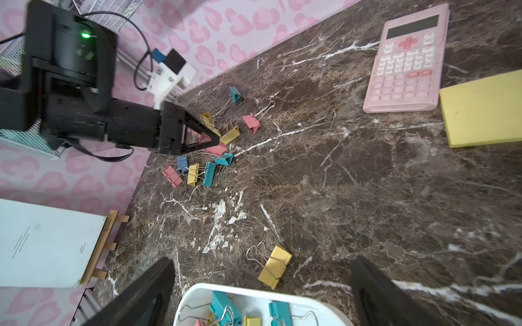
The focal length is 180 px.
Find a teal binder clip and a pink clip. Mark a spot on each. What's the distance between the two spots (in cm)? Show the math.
Teal binder clip: pixel (211, 165), depth ≈ 43.2 cm
Pink clip: pixel (174, 179), depth ≈ 49.4 cm
Difference in the image plane ≈ 11.9 cm
Depth difference = 49.4 - 43.2 = 6.2 cm
Straight-line distance = sqrt(difference in the image plane^2 + depth difference^2) = sqrt(11.9^2 + 6.2^2) = 13.4 cm
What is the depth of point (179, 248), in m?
0.409
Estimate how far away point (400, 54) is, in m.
0.268
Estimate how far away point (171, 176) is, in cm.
49.0
